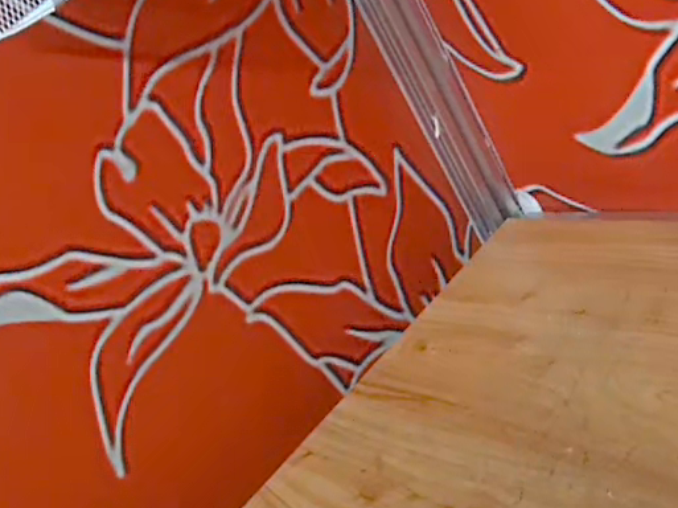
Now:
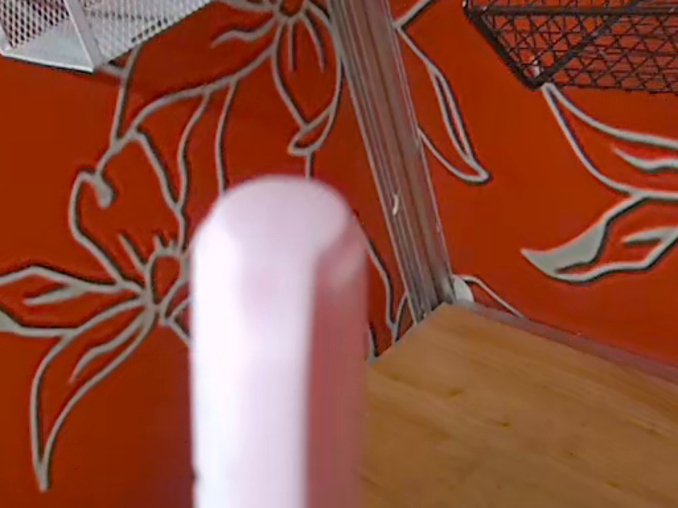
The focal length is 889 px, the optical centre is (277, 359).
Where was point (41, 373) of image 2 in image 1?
[97, 358]
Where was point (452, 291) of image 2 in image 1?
[517, 206]
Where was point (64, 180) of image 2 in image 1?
[84, 161]
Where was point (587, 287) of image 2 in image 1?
[652, 153]
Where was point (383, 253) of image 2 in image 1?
[435, 181]
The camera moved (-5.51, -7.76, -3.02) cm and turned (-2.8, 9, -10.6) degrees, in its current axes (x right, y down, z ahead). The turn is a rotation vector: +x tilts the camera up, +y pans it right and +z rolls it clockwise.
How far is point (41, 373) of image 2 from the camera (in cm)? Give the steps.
Match in image 1: (97, 358)
Lens distortion: small
With the camera's turn undone = (97, 358) rotated by (2.8, -9, 10.6) degrees = (-47, 266)
Disparity in y = 266 - 373 = -107 px
Pixels from centre = 266 - 359 = -93 px
Depth = (focal length * move down - pixels from centre * move ahead) / disparity = (889 * (-7.76) - (-93) * (-3.02)) / (-107) = (-6898.64 - 280.86) / (-107) = -7179.5 / (-107) = 67.1 cm
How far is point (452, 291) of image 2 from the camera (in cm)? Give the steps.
Match in image 1: (517, 206)
Lens distortion: small, but non-square pixels can throw off triangulation
Depth by eye ≈ 85.7 cm
